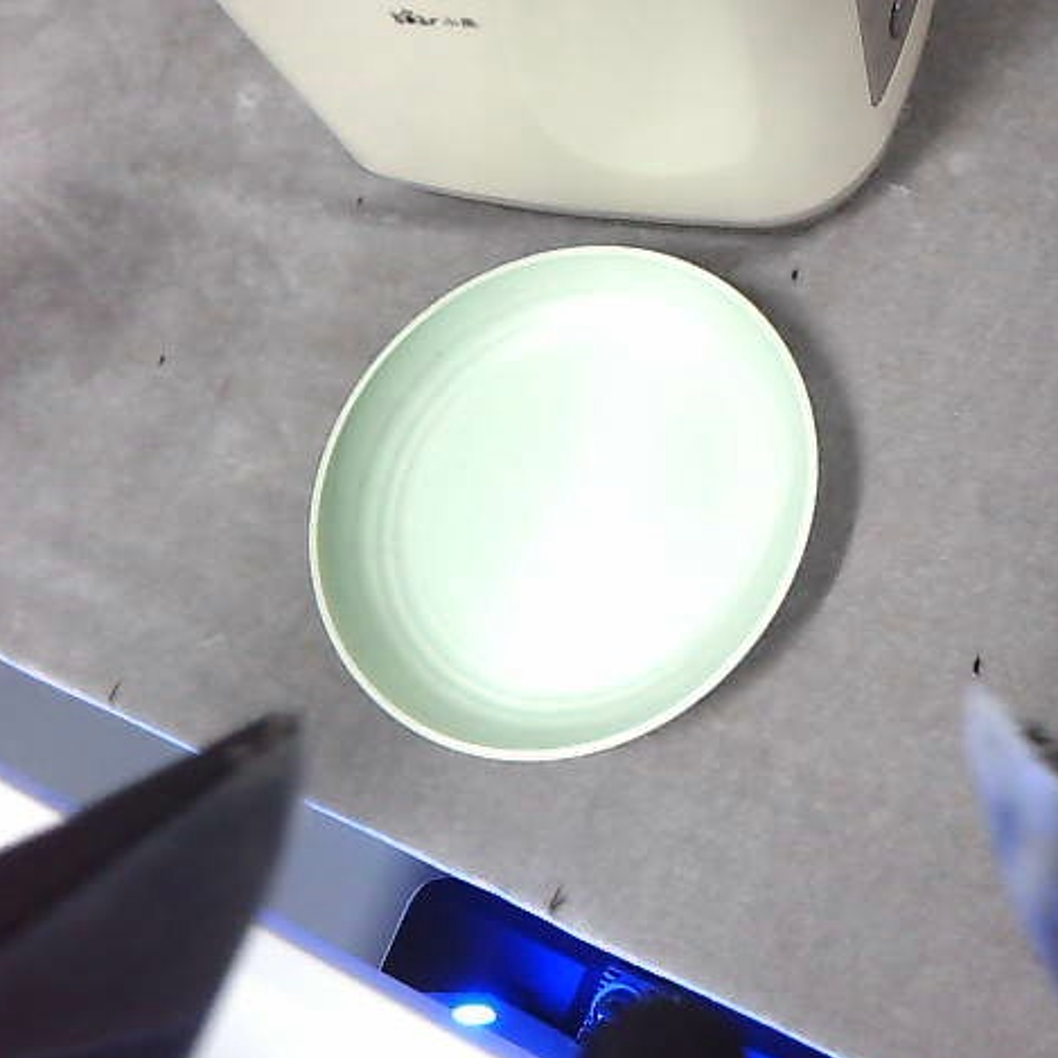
Before I pick it up, is the plate wider than 0.16 meters? Answer: Yes.
